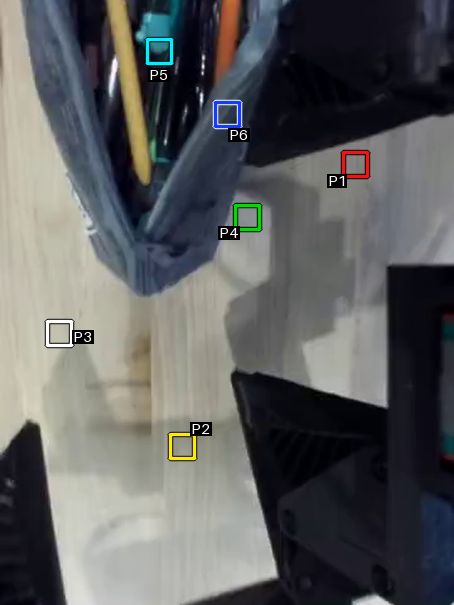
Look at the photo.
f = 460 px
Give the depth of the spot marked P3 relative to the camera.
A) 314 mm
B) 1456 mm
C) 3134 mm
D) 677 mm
A)
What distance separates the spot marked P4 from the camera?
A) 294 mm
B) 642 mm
A)
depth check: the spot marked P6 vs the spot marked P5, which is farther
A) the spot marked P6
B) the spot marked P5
B)
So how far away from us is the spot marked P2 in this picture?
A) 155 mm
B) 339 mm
B)
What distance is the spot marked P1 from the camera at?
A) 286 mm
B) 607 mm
A)
